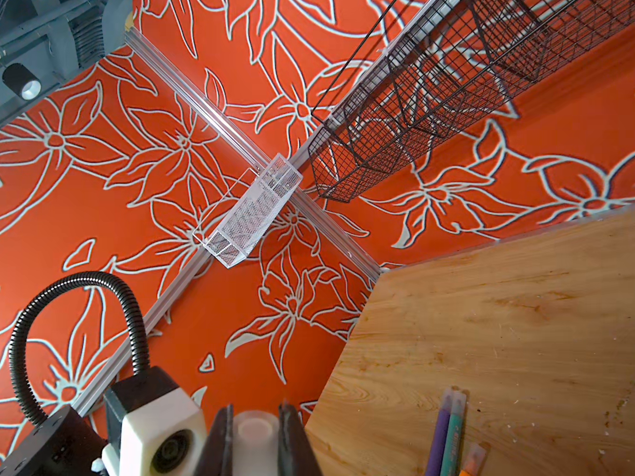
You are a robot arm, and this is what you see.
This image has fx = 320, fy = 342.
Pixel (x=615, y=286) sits 0.490 metres from the camera.
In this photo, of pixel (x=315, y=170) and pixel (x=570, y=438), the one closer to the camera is pixel (x=570, y=438).
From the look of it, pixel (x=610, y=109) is 0.510 metres from the camera.
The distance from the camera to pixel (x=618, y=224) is 0.547 metres.
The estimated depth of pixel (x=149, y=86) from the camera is 0.800 metres.
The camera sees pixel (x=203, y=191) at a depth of 0.809 metres.
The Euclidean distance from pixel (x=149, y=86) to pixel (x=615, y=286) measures 0.988 metres.
